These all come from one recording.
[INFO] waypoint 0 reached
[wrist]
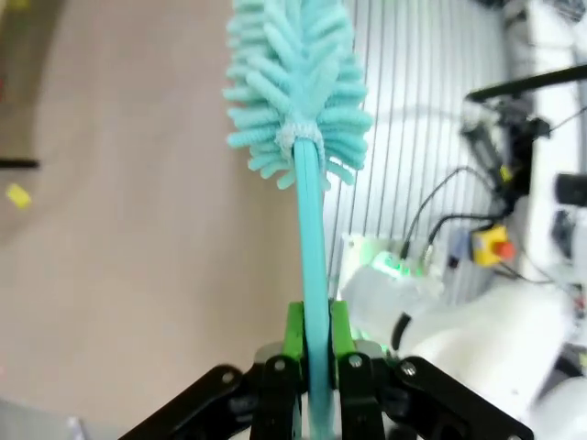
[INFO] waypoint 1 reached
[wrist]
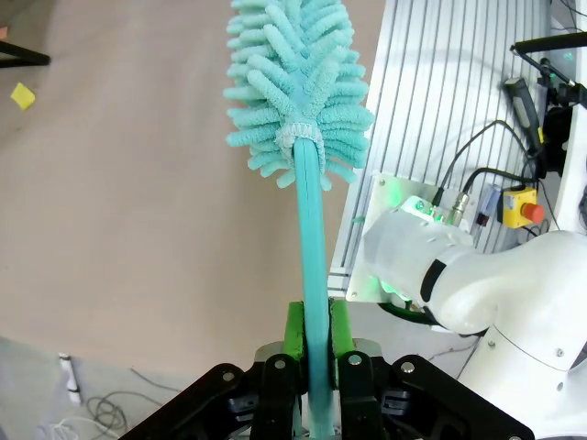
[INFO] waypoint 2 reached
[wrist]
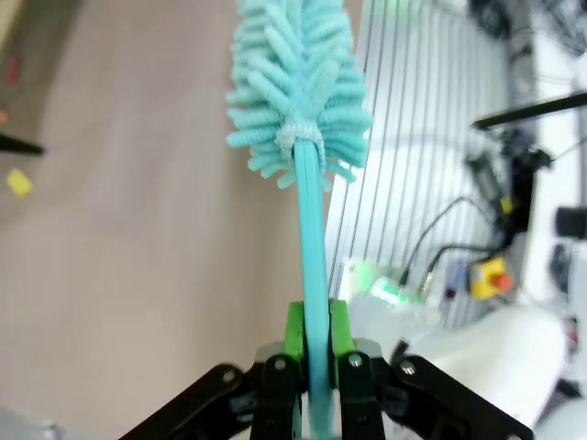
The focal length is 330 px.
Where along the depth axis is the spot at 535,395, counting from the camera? approx. 9.4 inches
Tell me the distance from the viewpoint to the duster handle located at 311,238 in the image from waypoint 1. approx. 4.9 inches
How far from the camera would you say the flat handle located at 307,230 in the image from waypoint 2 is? approx. 4.9 inches
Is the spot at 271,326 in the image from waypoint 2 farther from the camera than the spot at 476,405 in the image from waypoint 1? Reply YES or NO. YES
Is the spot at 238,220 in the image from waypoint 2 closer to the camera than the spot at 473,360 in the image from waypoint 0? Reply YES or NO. NO
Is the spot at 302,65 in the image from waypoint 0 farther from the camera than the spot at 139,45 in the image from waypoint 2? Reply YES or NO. NO
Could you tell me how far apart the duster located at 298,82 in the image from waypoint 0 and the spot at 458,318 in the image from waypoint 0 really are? approx. 13.2 inches
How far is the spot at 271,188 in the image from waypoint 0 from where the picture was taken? approx. 16.7 inches
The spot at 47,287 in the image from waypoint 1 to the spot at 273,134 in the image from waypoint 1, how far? approx. 16.1 inches
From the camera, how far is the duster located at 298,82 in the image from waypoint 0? approx. 5.1 inches
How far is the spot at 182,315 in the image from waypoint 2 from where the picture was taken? approx. 15.7 inches
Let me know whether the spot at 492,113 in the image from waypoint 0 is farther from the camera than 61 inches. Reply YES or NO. NO
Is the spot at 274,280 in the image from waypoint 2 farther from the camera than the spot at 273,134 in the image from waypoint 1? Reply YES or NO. YES
